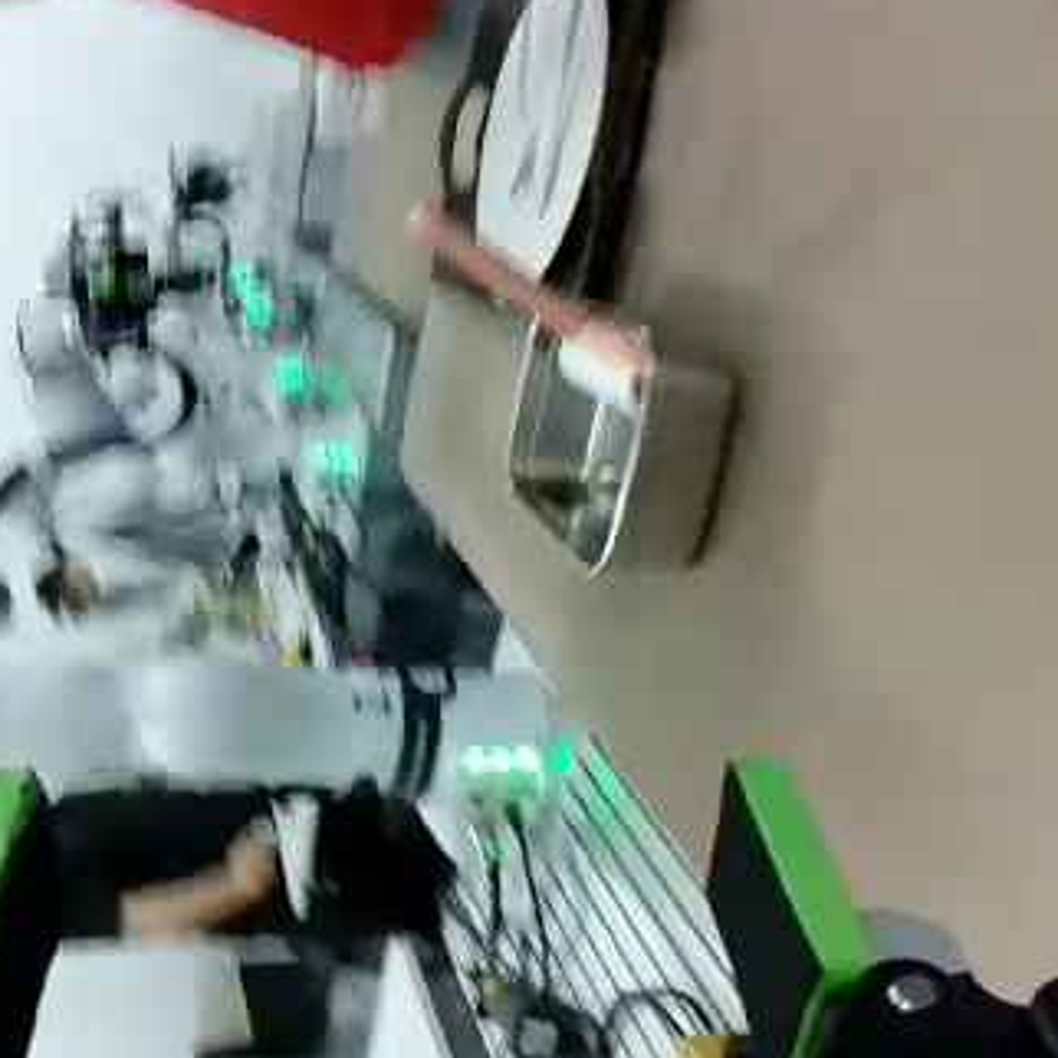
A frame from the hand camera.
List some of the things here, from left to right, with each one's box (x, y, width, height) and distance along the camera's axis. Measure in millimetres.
- brush with wooden handle: [404, 204, 247, 180], 596 mm
- metal rectangular container: [506, 325, 230, 250], 705 mm

